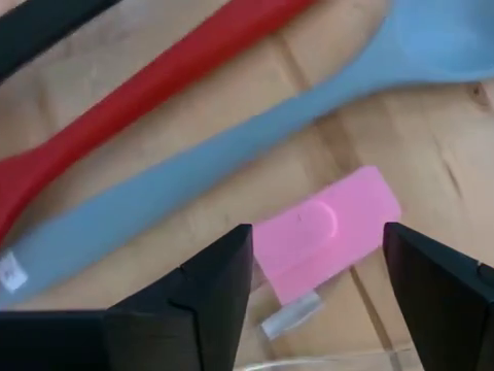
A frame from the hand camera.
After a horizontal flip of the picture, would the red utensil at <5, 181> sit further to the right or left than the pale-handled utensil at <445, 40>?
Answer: right
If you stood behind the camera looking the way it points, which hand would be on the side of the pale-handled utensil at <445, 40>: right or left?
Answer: right
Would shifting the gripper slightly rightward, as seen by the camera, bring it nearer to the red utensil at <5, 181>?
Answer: no
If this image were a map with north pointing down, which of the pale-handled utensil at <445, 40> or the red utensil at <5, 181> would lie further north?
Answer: the red utensil
